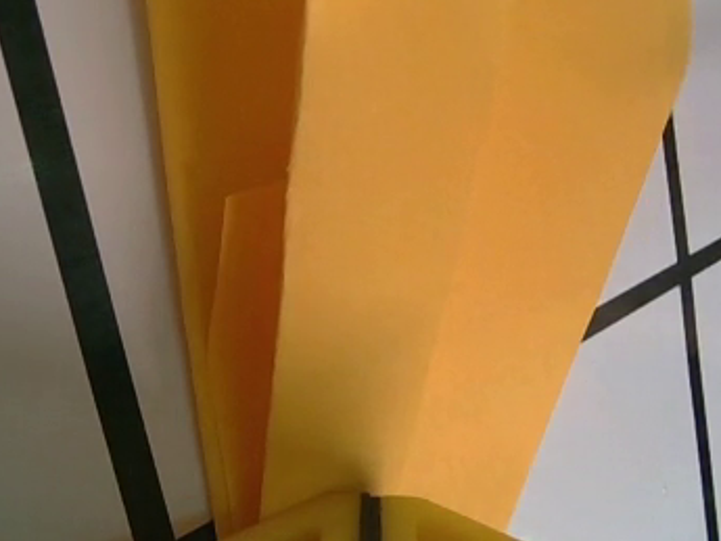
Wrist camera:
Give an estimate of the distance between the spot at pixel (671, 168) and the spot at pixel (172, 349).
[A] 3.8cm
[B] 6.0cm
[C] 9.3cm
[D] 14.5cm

C

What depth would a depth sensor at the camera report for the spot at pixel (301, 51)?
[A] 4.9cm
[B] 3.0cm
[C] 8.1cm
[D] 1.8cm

C

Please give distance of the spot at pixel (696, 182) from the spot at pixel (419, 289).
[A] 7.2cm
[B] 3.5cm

A

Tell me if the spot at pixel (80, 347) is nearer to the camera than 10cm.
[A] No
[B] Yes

B

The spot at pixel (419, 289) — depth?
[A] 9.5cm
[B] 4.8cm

A

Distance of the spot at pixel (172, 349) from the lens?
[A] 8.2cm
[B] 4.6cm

A

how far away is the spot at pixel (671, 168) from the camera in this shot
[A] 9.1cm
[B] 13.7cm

B

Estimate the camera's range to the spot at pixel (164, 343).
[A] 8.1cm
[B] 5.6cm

A

